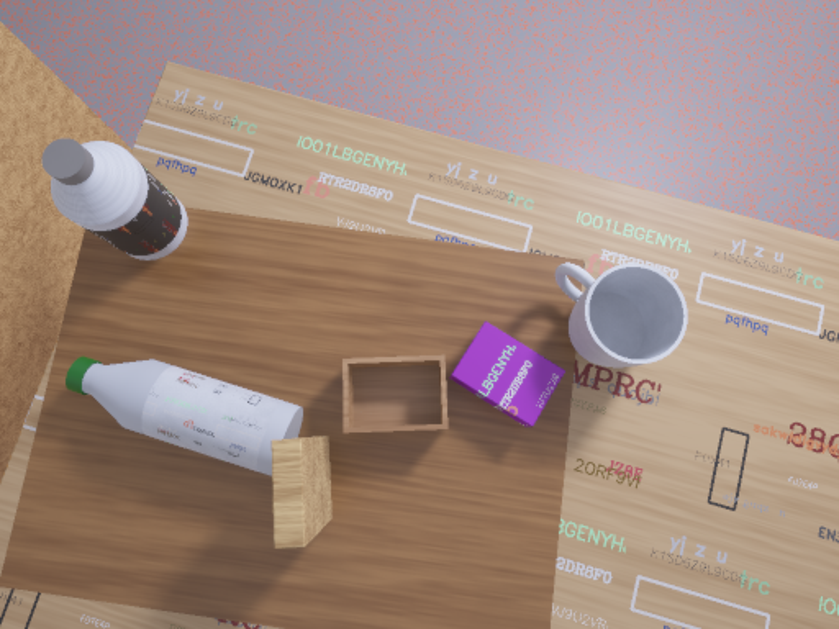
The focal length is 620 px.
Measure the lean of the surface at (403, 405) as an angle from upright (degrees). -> 90
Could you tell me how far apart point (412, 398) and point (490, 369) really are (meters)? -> 0.076
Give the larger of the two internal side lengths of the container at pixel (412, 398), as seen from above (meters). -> 0.076
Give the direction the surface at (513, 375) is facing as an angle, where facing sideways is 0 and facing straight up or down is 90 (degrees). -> 90
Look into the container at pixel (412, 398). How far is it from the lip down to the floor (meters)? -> 0.037
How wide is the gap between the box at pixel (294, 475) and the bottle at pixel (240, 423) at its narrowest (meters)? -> 0.007
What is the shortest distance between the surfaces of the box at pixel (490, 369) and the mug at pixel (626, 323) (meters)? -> 0.023
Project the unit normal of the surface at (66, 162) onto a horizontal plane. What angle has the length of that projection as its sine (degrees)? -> 0
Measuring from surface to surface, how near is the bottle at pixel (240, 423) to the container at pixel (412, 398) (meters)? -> 0.036
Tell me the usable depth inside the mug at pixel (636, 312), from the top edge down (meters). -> 0.072
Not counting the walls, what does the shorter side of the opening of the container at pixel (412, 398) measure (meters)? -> 0.052
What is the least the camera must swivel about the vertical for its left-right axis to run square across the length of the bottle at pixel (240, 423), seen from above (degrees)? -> 73
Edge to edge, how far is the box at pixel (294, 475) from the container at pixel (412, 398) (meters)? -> 0.018
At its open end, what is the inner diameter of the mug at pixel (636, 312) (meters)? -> 0.073
